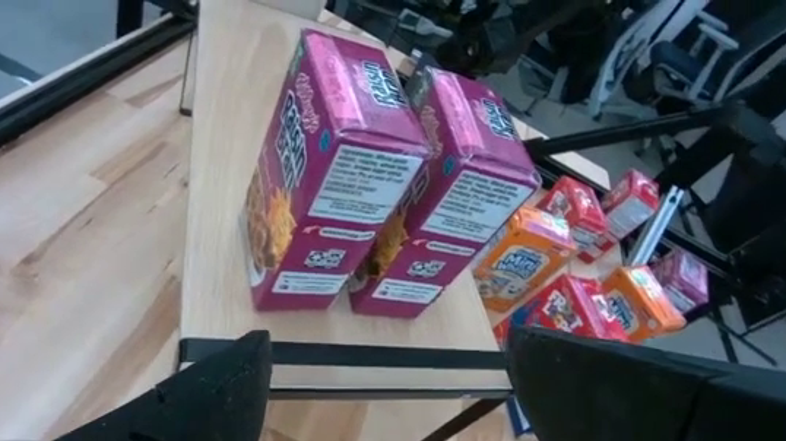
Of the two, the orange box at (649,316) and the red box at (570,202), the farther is the red box.
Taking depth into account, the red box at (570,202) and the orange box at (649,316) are 15 cm apart.
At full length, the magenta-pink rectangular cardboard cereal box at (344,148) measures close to 13 cm.
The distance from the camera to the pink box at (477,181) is 20 cm.
